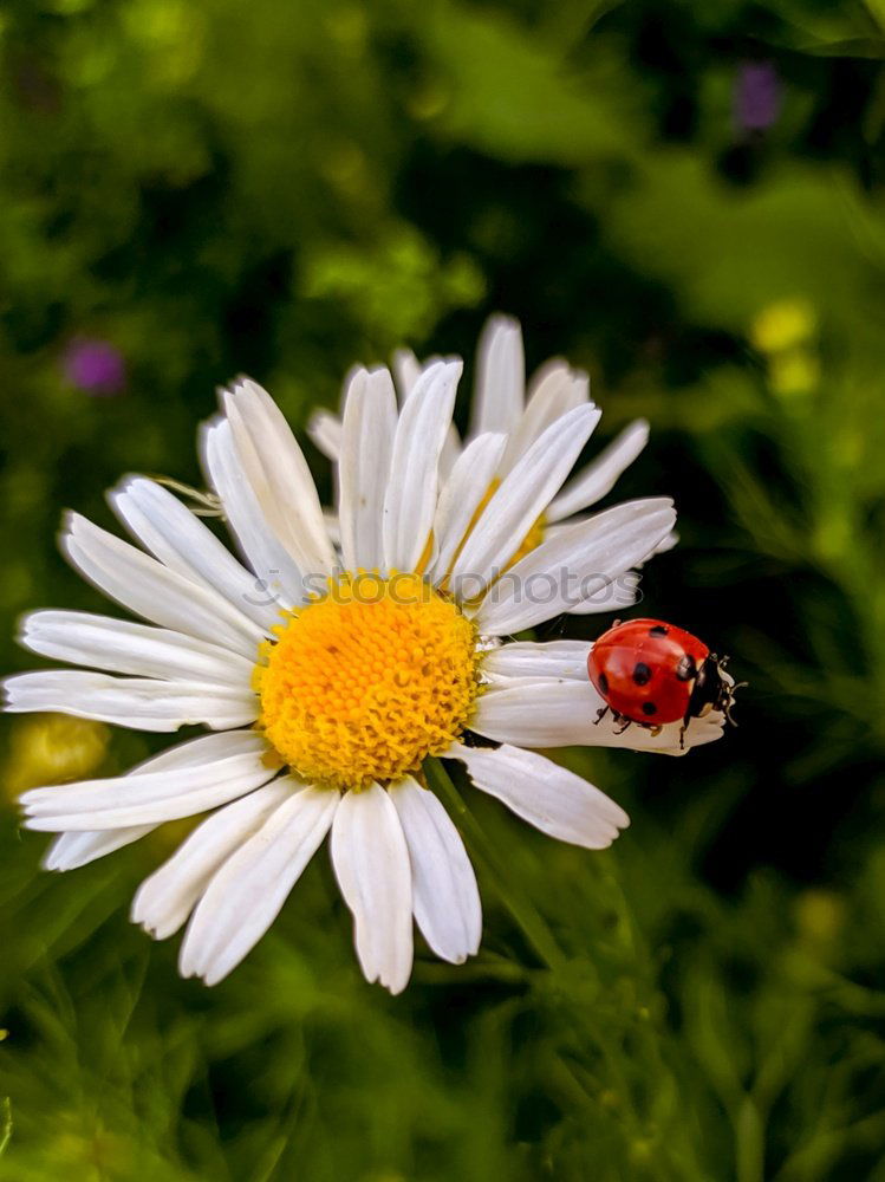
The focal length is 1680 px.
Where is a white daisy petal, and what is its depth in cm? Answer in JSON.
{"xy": [149, 791], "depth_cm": 8.2}
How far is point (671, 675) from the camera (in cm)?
7.8
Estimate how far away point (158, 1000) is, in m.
0.116
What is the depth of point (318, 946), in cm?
11.2
